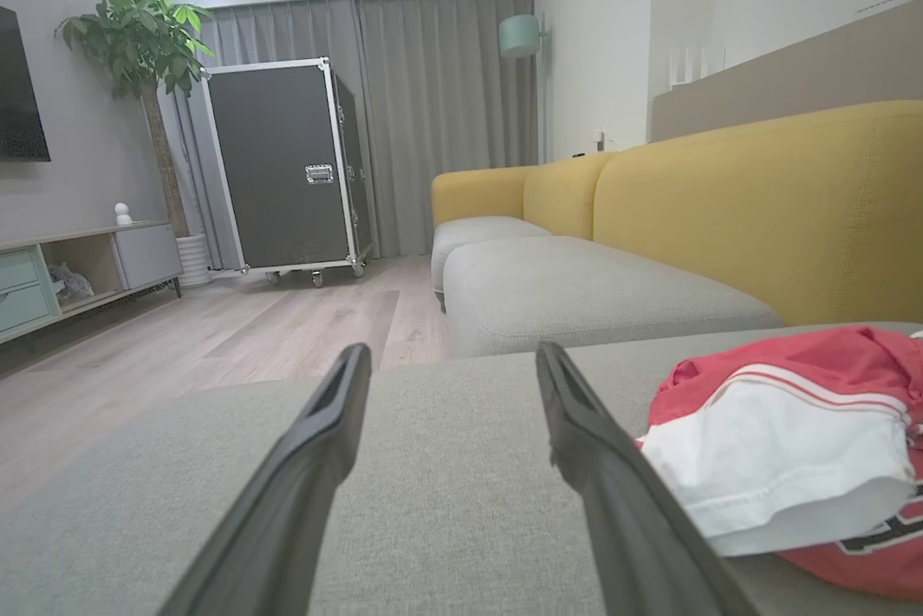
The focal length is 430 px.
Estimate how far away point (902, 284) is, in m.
0.675
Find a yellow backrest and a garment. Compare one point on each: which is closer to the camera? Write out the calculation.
Yellow backrest: pixel (829, 206), depth ≈ 69.5 cm
Garment: pixel (815, 423), depth ≈ 20.9 cm
Compare the depths: 20.9 < 69.5
Answer: garment
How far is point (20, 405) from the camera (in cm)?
135.1
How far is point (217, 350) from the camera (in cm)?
174.8
